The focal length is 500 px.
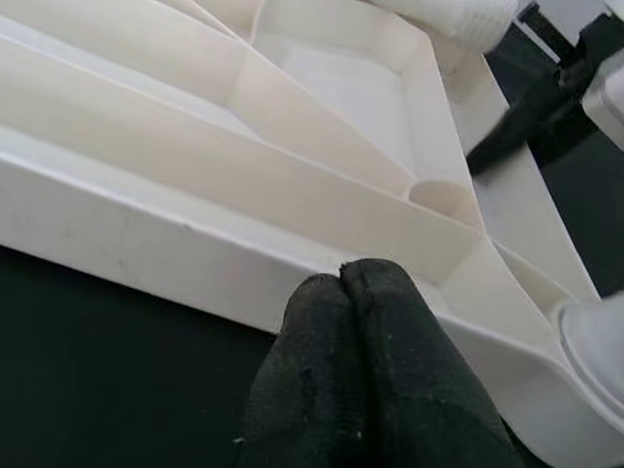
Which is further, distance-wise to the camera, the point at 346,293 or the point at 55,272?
the point at 55,272

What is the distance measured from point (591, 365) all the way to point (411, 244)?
0.084m

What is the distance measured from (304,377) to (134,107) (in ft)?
0.492

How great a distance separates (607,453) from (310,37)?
291mm

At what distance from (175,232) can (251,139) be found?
0.196ft

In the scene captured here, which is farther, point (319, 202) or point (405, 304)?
point (319, 202)

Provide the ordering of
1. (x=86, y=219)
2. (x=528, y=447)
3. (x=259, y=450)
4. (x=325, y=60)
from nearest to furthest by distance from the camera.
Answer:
1. (x=259, y=450)
2. (x=86, y=219)
3. (x=528, y=447)
4. (x=325, y=60)

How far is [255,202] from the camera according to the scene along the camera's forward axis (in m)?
0.207

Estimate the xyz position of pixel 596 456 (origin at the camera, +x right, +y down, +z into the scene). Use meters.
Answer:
(0.112, 0.087, 0.196)

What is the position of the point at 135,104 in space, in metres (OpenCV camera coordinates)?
(-0.064, -0.047, 0.182)

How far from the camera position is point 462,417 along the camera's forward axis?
0.191ft

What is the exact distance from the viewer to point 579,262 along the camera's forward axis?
0.782 ft

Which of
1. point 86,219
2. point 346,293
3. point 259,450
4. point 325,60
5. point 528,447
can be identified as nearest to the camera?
point 259,450

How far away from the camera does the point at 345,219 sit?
21.3 cm

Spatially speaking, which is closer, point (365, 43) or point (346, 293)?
point (346, 293)

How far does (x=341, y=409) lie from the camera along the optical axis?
0.060 metres

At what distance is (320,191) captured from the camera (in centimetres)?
20.4

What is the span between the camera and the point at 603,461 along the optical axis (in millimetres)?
197

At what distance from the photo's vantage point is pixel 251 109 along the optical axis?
0.792 feet

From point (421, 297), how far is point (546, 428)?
0.511 ft

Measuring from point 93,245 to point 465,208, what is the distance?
0.165 metres

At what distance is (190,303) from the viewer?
171mm

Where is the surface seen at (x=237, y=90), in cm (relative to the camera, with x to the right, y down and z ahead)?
(-3.6, -7.0, 24.4)
